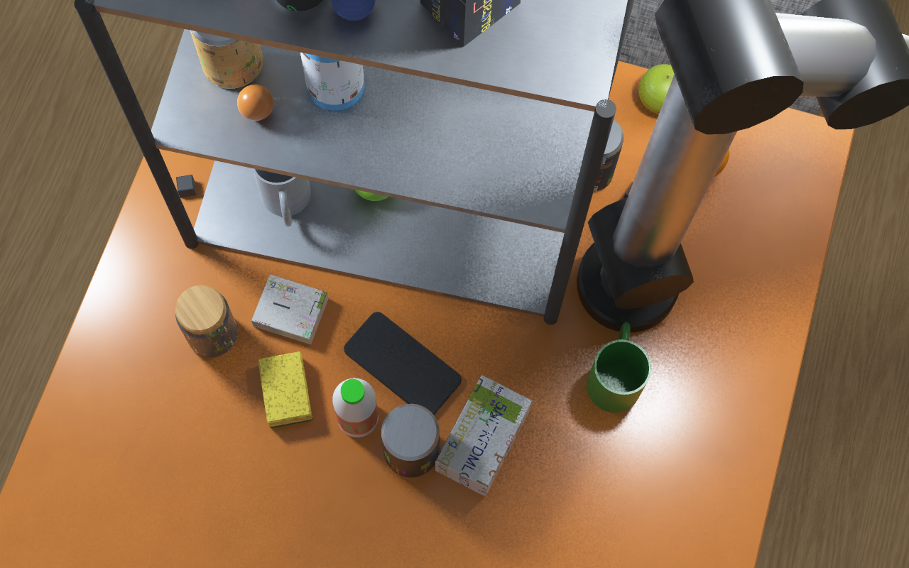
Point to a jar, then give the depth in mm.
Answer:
(206, 321), 1753 mm

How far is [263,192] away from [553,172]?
458 millimetres

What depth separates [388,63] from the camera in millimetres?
1299

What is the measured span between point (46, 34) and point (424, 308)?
62.62 inches

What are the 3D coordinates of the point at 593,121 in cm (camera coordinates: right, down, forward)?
(13.4, -15.7, 130.6)

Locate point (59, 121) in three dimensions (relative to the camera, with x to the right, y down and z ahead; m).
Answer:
(-0.873, -0.360, 2.989)

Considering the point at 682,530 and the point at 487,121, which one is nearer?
the point at 487,121

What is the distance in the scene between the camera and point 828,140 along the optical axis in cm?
198.0

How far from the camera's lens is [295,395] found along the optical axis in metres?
1.804

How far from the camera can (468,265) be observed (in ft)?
6.206

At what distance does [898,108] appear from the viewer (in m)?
1.503

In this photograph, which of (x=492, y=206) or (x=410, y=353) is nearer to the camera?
(x=492, y=206)

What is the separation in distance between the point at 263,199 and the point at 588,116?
1.665ft

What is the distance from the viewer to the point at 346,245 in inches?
74.76

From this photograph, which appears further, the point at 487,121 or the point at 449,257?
the point at 449,257

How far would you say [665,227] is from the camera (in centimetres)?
159.1

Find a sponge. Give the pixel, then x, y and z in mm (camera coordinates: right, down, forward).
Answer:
(285, 390), at (-226, 142, 1806)

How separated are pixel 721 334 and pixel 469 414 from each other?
0.380 meters

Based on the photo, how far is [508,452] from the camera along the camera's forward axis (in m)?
1.806
